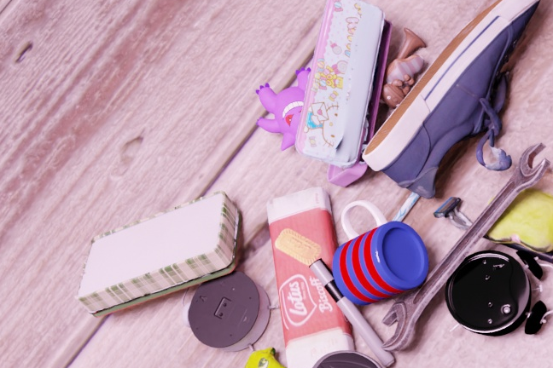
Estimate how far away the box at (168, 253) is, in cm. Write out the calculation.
Endpoints: (79, 285), (239, 226)
Real size ≈ 21.1 cm
Size in the image = √((239 − 79)² + (285 − 226)²) = 171 px
Focal length ≈ 780 px
Depth = focal length × real size ÷ size in the image = 780 × 21.1 ÷ 171 = 96.2 cm
